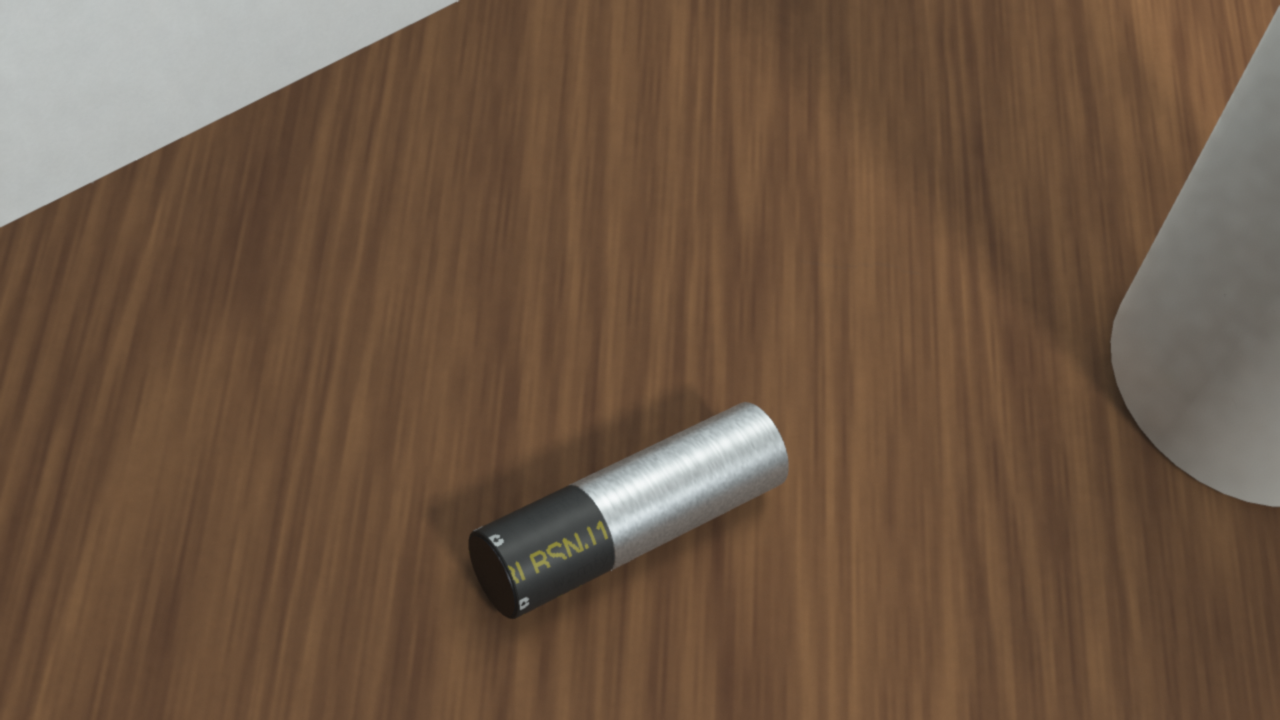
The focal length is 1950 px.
Query: From this vantage point, how far off is the battery near (627, 509)? I need it in cm. Tell me briefly.
Result: The battery near (627, 509) sits about 29cm away.
Query: Would you say the surface at (501, 521) sits under 50cm away from the camera?
Result: Yes
Query: Please compute the straight-line distance between the battery near (627, 509) and the surface at (1136, 383). I need it in cm. Tell me briefly.
Result: They're about 10cm apart.
